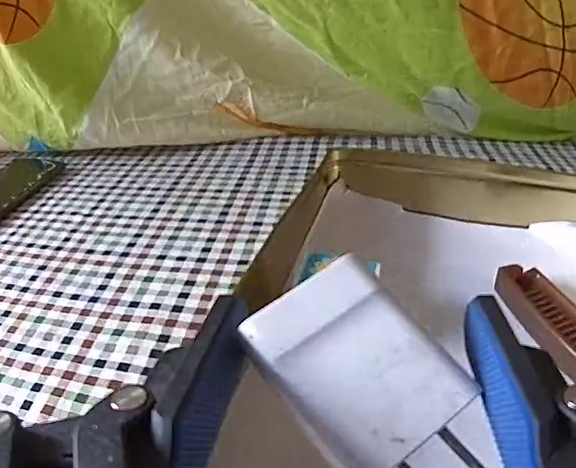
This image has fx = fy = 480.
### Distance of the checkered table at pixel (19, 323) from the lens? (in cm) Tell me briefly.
Somewhere near 24.7 cm.

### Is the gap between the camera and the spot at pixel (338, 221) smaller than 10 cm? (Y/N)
N

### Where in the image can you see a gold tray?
(439, 190)

